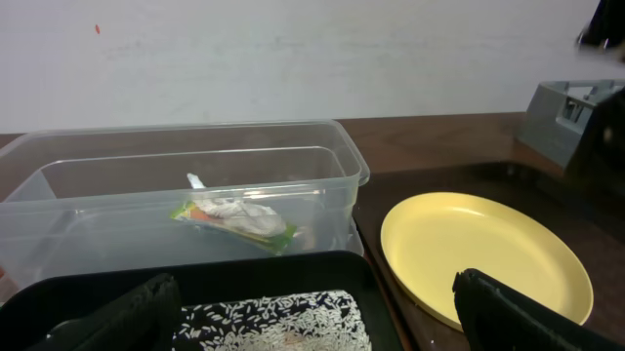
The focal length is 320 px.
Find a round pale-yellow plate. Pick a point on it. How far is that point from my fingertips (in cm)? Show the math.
Where the fingertips would meet: at (311, 288), depth ~ 9.5 cm
Round pale-yellow plate: at (452, 232), depth ~ 34.9 cm
Ahead = object depth - fingertip depth = 34.9 - 9.5 = 25.4 cm
Right of the fingertips ~ 15.3 cm
Down from the fingertips ~ 2.9 cm
Straight-line distance = sqrt(ahead**2 + right**2 + down**2) = sqrt(25.4**2 + 15.3**2 + 2.9**2) = 29.8 cm
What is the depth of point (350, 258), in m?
0.267
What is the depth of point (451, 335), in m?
0.251
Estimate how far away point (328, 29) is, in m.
0.538
